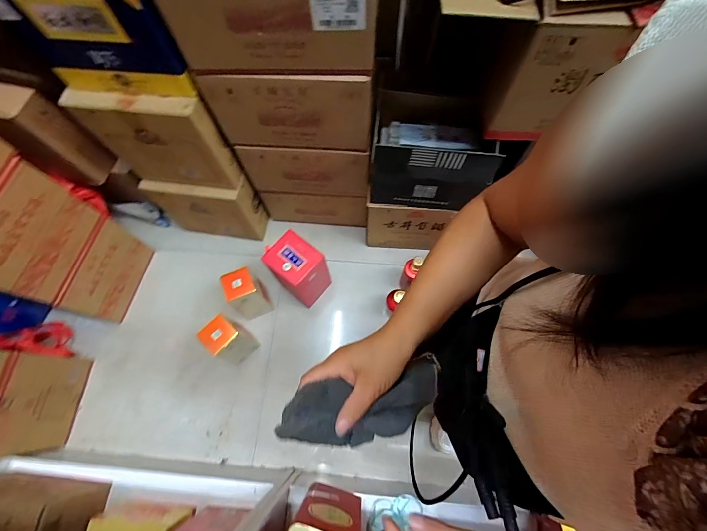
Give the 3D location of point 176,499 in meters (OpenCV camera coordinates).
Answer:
(-0.531, 0.704, 1.017)

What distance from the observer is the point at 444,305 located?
0.360 metres

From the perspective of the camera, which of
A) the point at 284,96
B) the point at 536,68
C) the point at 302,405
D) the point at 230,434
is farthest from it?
the point at 230,434

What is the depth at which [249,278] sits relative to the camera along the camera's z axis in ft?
3.782

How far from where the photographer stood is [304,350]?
135.6 cm

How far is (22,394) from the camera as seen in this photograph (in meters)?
1.020

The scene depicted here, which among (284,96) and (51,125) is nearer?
(284,96)

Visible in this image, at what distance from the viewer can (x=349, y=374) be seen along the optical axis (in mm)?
333

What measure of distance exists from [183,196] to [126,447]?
97.4cm

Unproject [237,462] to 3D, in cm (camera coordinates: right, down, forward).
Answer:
(-41.3, 70.3, 120.7)

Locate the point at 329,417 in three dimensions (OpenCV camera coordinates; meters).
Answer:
(-0.023, 0.143, 0.319)

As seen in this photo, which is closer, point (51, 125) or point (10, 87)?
point (10, 87)

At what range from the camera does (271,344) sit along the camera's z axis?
133.3cm

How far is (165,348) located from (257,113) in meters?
1.143

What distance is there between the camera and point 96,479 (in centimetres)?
101.6

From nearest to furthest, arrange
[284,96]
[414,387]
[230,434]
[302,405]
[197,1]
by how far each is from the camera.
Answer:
[302,405], [414,387], [197,1], [284,96], [230,434]

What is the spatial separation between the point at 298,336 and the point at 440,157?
0.864 m

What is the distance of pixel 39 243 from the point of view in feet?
3.150

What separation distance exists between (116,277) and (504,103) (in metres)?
1.386

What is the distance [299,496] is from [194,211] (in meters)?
1.020

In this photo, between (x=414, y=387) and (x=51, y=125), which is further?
(x=51, y=125)

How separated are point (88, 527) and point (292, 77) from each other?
116.5cm

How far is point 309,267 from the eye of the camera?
3.619 feet
